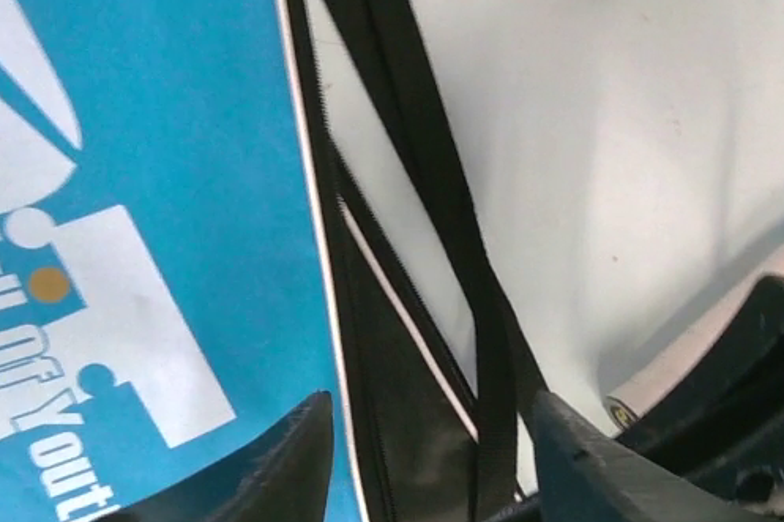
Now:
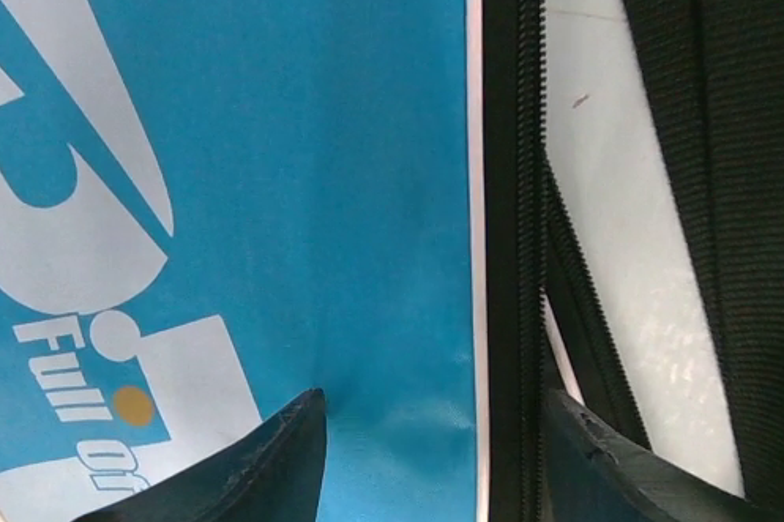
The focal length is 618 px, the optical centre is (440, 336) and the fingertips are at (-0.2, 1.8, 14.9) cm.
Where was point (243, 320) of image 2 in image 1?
[144, 208]
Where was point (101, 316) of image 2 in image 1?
[17, 213]
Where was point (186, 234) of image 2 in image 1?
[93, 147]
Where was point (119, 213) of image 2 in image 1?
[30, 134]
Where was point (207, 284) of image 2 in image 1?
[111, 182]
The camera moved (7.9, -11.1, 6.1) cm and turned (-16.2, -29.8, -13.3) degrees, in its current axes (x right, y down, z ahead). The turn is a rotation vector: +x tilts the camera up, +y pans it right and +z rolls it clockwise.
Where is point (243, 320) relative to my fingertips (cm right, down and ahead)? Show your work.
In image 1: (144, 208)
Lens distortion: small
With the camera's turn undone = (144, 208) rotated by (16.2, 29.8, 13.3) degrees = (531, -2)
Disparity in y = -2 - 320 = -322 px
Pixels from centre = -2 - 336 = -338 px
Depth = (focal length * move down - pixels from centre * move ahead) / disparity = (618 * (-11.1) - (-338) * 6.1) / (-322) = (-6859.8 - (-2061.8)) / (-322) = -4798 / (-322) = 14.9 cm
Right of the camera = (x - centre x) * depth / focal length = (243 - 440) * 14.9 / 618 = -4.7 cm
Down from the camera = (y - centre y) * depth / focal length = (320 - 336) * 14.9 / 618 = -0.4 cm
Offset = (right, down, depth) - fingertips = (-4.7, -0.4, 14.9) - (-0.2, 1.8, 14.9) = (-4.5, -2.2, 0.0) cm
Would the fingertips close on that exact spot? no
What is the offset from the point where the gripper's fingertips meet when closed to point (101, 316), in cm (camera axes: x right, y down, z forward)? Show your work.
In image 1: (17, 213)
Lens distortion: small
With the camera's turn undone = (17, 213) rotated by (16.2, 29.8, 13.3) degrees = (422, -2)
Disparity in x = 422 - 101 = 321 px
Pixels from centre = 422 - 440 = -18 px
Depth = (focal length * move right - pixels from centre * move ahead) / disparity = (618 * 7.9 - (-18) * 6.1) / 321 = (4882.2 - (-109.8)) / 321 = 4992 / 321 = 15.6 cm
Right of the camera = (x - centre x) * depth / focal length = (101 - 440) * 15.6 / 618 = -8.6 cm
Down from the camera = (y - centre y) * depth / focal length = (316 - 336) * 15.6 / 618 = -0.5 cm
Offset = (right, down, depth) - fingertips = (-8.6, -0.5, 15.6) - (-0.2, 1.8, 14.9) = (-8.4, -2.3, 0.7) cm
Would the fingertips close on that exact spot? no
